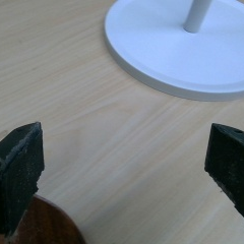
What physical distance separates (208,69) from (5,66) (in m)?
0.21

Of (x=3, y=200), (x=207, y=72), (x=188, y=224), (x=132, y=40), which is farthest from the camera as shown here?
(x=132, y=40)

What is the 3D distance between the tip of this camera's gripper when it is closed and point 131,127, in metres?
0.08

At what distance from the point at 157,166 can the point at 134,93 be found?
0.08 meters

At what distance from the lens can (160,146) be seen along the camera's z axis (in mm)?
190

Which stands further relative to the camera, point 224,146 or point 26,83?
point 26,83

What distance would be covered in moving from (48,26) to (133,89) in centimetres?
14.7

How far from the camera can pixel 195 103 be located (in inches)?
8.66

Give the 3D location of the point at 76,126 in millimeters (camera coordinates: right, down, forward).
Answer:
(-40, 4, 193)

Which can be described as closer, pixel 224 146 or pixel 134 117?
pixel 224 146

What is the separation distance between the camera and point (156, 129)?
199 mm

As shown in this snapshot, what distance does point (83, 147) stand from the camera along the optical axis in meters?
0.18

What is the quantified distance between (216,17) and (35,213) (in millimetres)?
302

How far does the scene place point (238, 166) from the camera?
3.20 inches

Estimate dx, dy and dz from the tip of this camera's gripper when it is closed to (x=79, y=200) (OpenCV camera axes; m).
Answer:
(-0.032, 0.050, 0.045)

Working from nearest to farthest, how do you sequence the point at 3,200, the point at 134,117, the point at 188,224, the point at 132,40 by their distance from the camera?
the point at 3,200 < the point at 188,224 < the point at 134,117 < the point at 132,40

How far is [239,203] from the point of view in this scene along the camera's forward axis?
8.1 cm

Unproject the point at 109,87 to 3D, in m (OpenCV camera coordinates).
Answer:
(-0.013, -0.034, 0.222)

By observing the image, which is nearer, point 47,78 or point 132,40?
point 47,78

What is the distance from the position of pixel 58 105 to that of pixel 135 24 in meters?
0.14

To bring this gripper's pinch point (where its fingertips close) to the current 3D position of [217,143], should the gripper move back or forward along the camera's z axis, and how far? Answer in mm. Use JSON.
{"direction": "back", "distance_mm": 23}

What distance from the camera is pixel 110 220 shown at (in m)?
0.15

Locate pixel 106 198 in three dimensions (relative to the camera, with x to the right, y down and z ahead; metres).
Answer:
(-0.012, 0.056, 0.162)

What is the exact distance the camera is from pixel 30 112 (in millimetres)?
197

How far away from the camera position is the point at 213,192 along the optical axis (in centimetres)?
17.2

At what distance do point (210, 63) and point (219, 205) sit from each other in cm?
14.6

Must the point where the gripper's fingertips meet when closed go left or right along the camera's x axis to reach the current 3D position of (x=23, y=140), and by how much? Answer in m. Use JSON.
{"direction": "left", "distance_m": 0.036}
